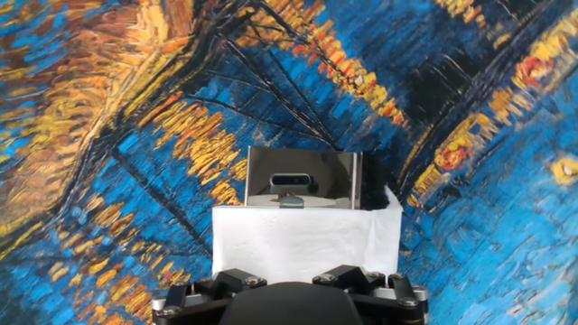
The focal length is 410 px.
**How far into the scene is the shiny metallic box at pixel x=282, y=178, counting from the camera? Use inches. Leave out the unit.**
14.3

